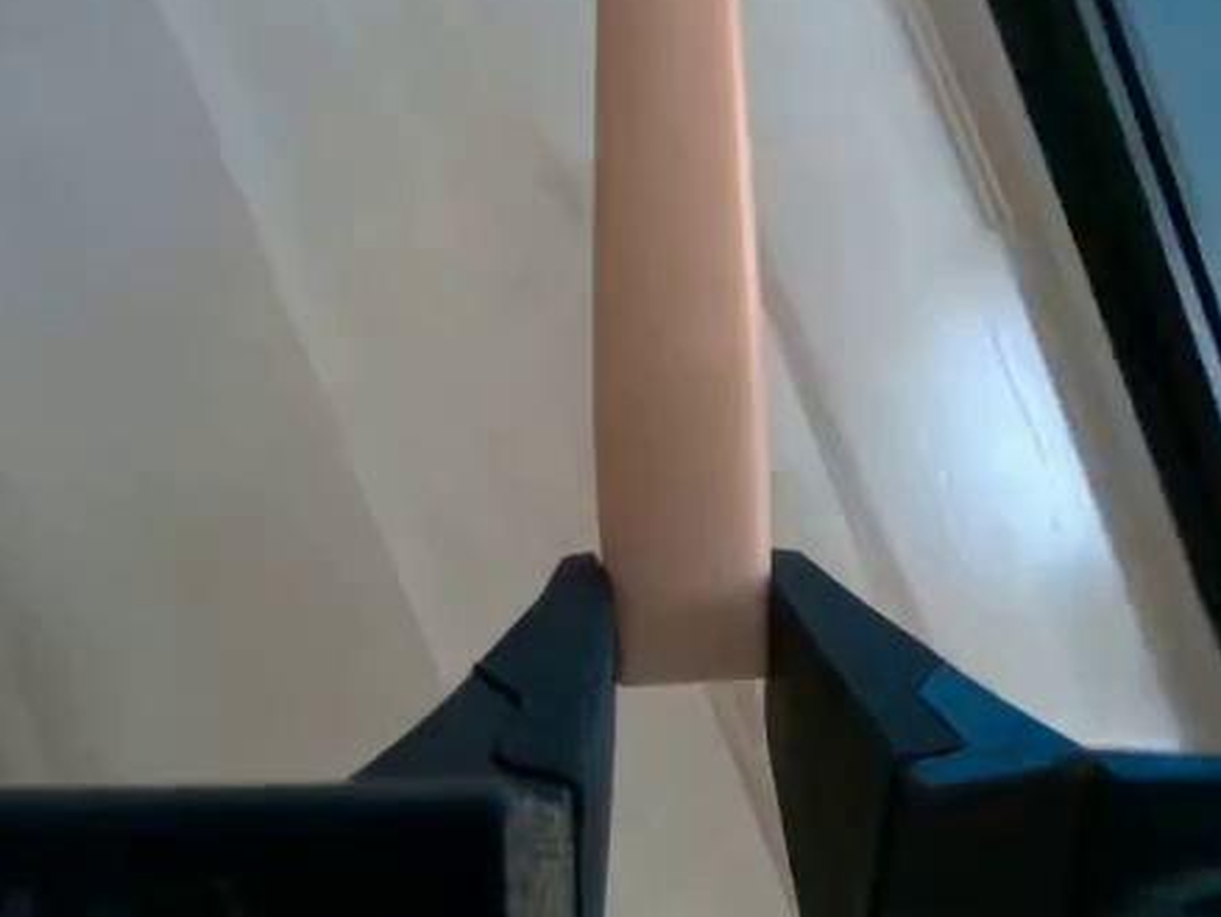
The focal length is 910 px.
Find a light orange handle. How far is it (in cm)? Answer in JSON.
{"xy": [678, 299], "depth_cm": 8.4}
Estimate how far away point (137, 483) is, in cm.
12.8
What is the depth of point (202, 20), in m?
0.137
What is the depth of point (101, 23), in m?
0.132
